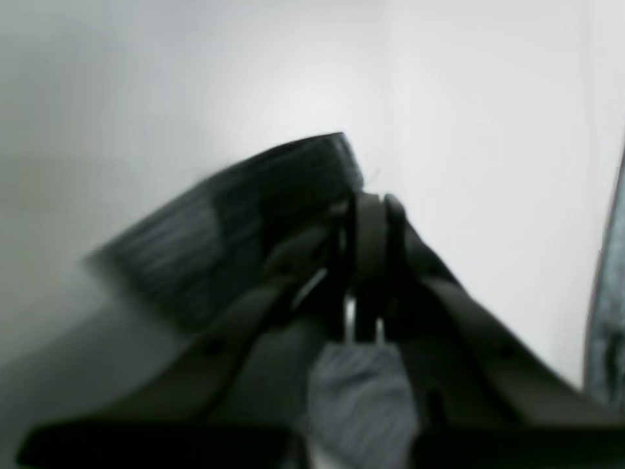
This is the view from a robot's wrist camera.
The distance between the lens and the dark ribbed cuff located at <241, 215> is 13 cm.
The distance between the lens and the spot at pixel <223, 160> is 14 cm.
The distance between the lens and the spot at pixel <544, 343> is 26 cm.
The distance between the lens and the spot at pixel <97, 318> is 12 cm.
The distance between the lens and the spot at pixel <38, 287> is 11 cm.
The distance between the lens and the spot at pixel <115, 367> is 12 cm.
